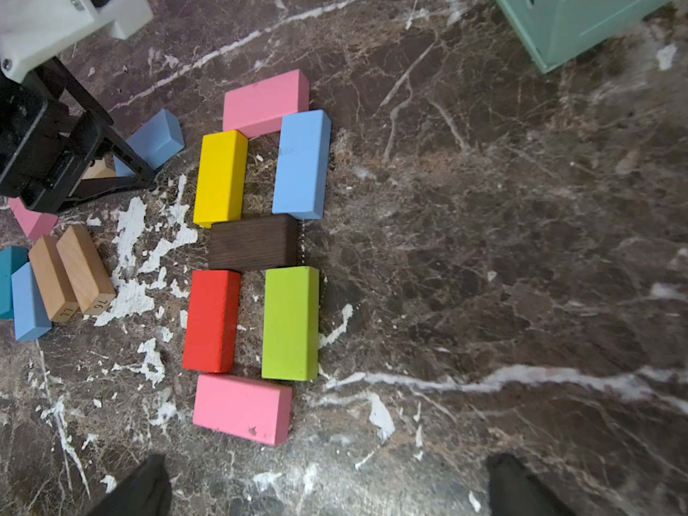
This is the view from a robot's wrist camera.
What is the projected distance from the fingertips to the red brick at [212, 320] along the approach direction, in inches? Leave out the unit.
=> 5.2
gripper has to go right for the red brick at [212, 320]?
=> Nope.
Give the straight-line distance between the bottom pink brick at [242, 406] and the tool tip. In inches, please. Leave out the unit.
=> 5.2
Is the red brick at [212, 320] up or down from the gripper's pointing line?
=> down
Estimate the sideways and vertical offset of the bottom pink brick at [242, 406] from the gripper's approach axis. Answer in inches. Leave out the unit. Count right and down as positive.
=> -2.0, 3.0
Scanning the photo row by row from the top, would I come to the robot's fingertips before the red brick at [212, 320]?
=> Nope.
